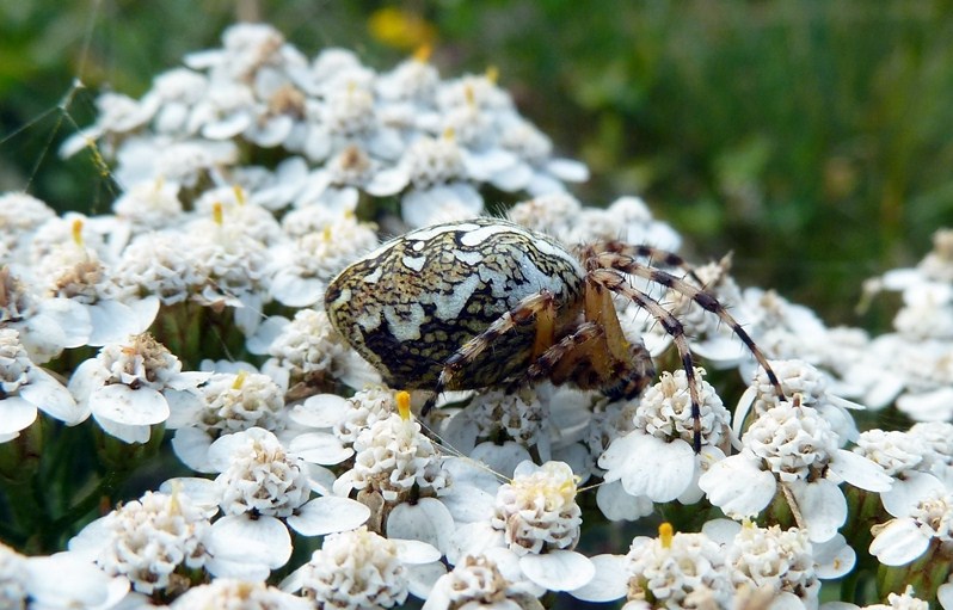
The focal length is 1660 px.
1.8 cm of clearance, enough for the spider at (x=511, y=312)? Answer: Yes
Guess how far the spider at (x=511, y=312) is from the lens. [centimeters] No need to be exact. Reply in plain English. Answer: The distance between the lens and the spider at (x=511, y=312) is 8 cm.
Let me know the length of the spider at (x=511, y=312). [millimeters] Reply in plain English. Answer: The real-world length of the spider at (x=511, y=312) comes to approximately 20 mm.
